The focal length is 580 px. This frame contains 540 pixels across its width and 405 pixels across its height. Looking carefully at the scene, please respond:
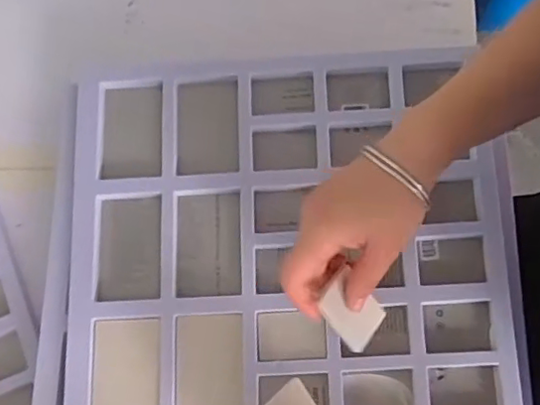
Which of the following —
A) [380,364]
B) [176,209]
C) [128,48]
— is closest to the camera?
[380,364]

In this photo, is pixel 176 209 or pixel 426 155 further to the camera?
pixel 176 209

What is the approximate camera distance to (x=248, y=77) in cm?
52.0

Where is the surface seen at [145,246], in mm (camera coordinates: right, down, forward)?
(-103, 39, 495)

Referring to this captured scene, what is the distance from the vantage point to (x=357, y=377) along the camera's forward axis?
17.23 inches

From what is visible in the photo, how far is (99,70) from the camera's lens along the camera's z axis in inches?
21.43

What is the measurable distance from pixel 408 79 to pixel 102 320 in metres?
0.328

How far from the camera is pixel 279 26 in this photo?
2.193 feet

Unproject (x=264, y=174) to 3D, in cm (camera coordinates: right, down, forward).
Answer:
(-0.4, -2.2, 49.4)

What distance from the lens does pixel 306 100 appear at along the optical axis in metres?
0.524

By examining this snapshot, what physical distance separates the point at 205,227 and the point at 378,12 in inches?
11.29

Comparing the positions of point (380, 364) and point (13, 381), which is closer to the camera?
point (380, 364)

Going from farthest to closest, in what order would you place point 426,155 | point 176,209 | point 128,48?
point 128,48
point 176,209
point 426,155

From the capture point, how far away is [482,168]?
482 millimetres

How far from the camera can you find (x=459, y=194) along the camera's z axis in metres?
0.476

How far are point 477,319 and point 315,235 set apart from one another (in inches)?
6.58

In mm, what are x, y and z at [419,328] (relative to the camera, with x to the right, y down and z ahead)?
(117, 98, 441)

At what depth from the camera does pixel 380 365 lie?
43.5cm

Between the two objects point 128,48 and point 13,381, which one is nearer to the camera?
point 13,381

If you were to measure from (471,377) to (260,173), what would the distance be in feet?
0.774

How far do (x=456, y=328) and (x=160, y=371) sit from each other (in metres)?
0.237

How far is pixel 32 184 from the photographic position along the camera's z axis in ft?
1.879
